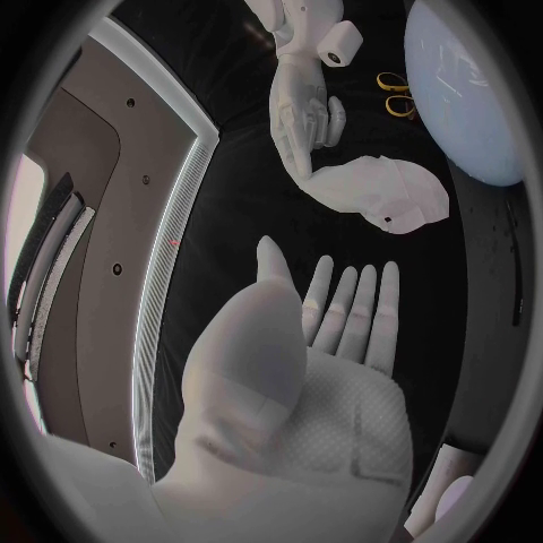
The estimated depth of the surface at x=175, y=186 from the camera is 116 centimeters.
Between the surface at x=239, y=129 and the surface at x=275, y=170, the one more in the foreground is the surface at x=275, y=170.
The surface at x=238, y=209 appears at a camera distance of 94 centimeters.
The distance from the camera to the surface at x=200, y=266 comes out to 98 centimeters.
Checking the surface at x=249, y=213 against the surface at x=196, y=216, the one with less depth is the surface at x=249, y=213.
